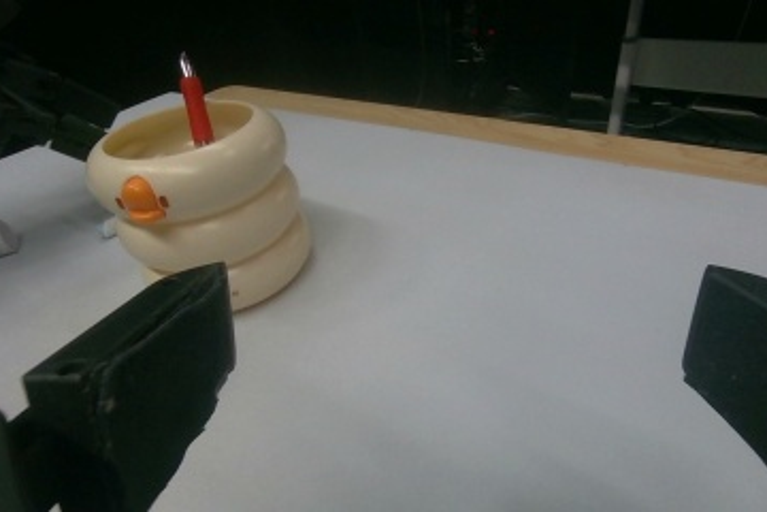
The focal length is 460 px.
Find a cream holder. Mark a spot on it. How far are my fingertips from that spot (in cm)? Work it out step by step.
Where the fingertips would meet: at (446, 291), depth ≈ 11.2 cm
Cream holder: at (203, 201), depth ≈ 22.3 cm
Ahead = object depth - fingertip depth = 22.3 - 11.2 = 11.1 cm
Right of the fingertips ≈ -10.9 cm
Down from the fingertips ≈ -3.5 cm
Distance = sqrt(ahead^2 + right^2 + down^2) = sqrt(11.1^2 + (-10.9)^2 + (-3.5)^2) = 15.9 cm
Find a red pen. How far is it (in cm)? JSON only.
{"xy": [190, 82], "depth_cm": 26.5}
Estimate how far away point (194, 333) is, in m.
0.071
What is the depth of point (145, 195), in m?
0.211
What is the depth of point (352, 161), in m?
0.418
